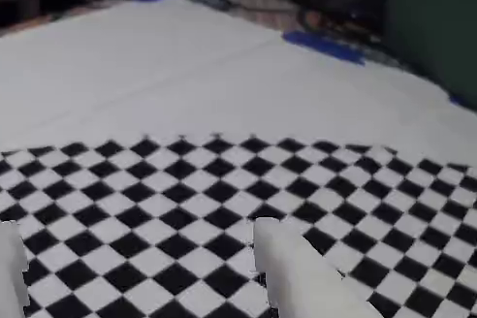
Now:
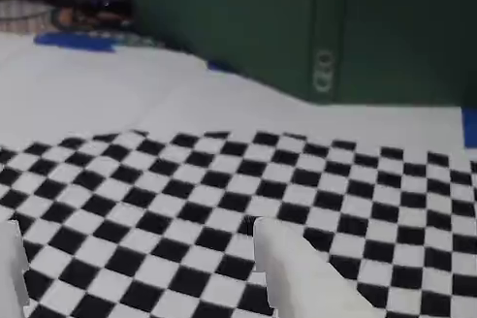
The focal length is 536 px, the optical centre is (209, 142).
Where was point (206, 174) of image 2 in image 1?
[447, 203]
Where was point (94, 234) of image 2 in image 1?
[343, 240]
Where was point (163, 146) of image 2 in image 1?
[411, 168]
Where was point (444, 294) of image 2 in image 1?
out of view
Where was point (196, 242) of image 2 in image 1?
[433, 266]
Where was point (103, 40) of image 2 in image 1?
[351, 51]
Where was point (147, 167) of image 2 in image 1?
[396, 185]
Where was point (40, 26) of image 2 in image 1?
[287, 23]
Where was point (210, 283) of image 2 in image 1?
[441, 306]
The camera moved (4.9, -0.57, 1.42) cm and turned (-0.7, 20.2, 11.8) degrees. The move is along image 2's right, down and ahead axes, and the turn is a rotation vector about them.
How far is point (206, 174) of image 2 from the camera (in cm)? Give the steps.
Same point in image 1: (447, 203)
Lens distortion: too large to triangulate
Depth: about 37.5 cm
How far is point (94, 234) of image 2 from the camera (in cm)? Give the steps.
Same point in image 1: (343, 240)
Lens distortion: too large to triangulate
Depth: about 31.6 cm
